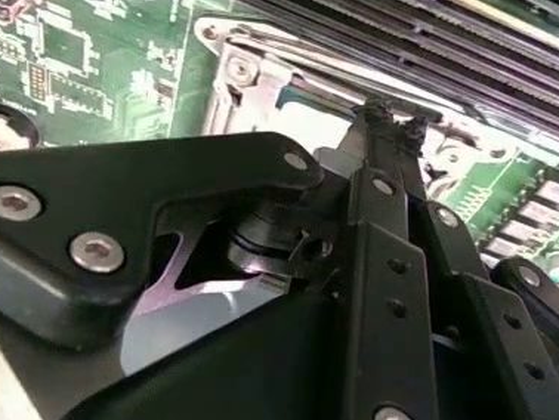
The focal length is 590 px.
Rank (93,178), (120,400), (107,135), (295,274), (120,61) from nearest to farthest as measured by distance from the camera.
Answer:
(120,400)
(93,178)
(295,274)
(120,61)
(107,135)

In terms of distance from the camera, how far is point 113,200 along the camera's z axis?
0.273 feet

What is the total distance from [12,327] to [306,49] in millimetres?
118

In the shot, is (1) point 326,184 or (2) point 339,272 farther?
(1) point 326,184

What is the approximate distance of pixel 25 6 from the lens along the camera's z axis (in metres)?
0.18

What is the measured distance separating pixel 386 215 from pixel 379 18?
6.6 cm

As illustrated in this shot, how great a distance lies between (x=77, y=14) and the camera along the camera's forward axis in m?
0.18

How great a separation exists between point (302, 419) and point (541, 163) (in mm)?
138

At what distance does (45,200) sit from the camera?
78mm

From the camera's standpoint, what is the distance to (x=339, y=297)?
8.6 cm

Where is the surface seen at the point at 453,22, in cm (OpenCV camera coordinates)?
(4.6, -5.0, 15.0)

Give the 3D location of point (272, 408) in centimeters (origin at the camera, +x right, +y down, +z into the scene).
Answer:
(-0.1, 2.3, 6.9)

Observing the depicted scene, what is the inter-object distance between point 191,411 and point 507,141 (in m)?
0.14

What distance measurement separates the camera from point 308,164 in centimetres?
11.7

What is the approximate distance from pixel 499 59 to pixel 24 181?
120 mm

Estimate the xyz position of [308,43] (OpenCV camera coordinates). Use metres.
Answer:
(0.008, -0.048, 0.166)

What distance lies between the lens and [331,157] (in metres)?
0.13

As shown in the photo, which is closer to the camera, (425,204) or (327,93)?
(425,204)

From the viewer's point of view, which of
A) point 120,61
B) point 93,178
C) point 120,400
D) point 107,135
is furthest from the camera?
point 107,135

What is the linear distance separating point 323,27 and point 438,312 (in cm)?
9.0

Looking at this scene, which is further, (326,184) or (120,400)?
(326,184)

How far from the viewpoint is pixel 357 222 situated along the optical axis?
4.02 inches

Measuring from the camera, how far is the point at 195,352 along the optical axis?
0.07m
